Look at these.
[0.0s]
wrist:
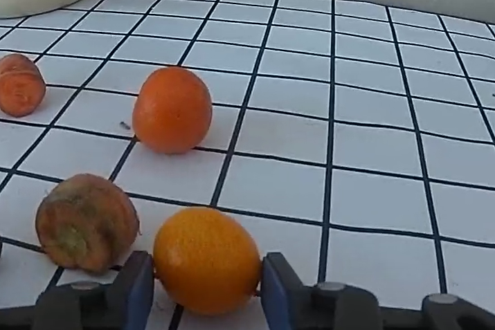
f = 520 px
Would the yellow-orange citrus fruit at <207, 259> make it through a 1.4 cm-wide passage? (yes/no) No.
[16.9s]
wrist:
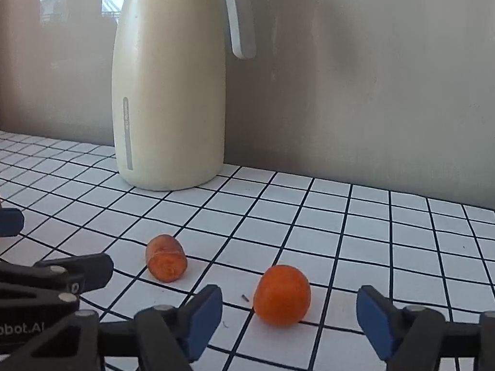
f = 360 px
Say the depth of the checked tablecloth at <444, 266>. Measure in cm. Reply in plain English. Roughly 30 cm.
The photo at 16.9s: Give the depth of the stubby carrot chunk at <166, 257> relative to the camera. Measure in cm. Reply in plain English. Looks like 25 cm.
